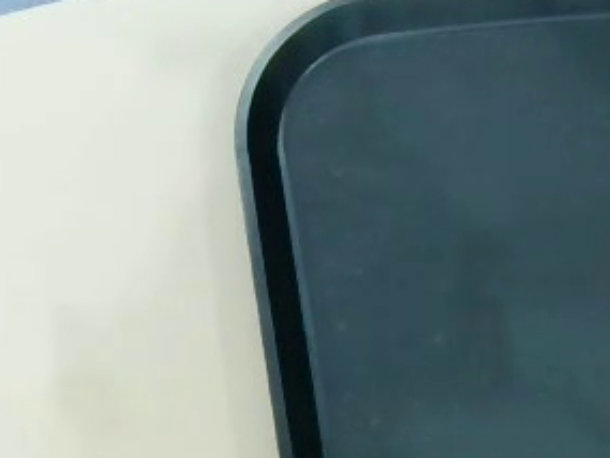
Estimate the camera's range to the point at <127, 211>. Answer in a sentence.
Judging by eye, the point at <127, 211> is 282 millimetres from the camera.
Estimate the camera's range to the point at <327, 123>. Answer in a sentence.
Judging by eye, the point at <327, 123> is 285 millimetres from the camera.
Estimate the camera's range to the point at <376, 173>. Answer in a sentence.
Judging by eye, the point at <376, 173> is 279 millimetres from the camera.
